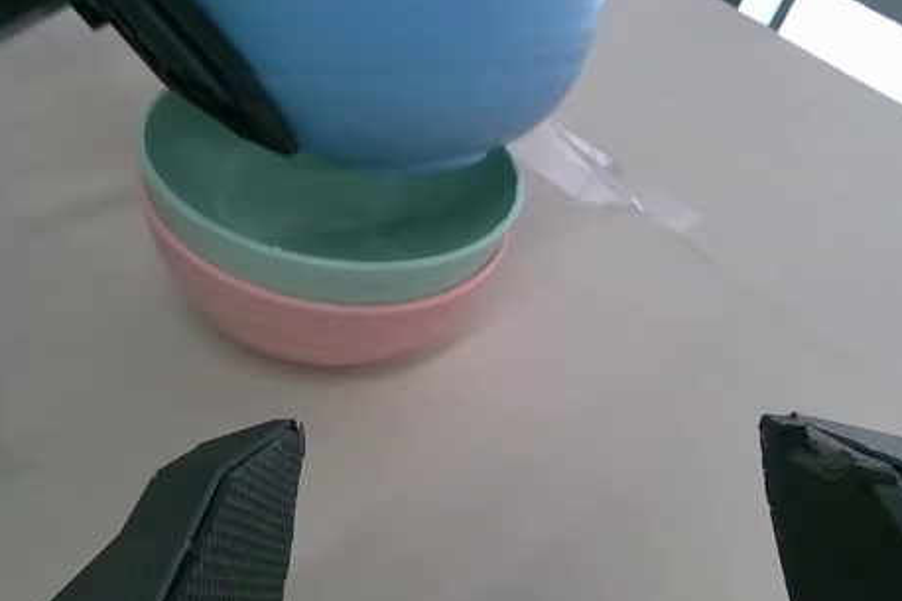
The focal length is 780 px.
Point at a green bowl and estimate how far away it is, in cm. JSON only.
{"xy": [258, 201], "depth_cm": 30.8}
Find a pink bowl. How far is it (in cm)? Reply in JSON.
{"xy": [298, 330], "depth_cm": 25.4}
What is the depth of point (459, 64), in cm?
20.7
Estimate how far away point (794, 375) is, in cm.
36.3
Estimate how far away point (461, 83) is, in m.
0.213
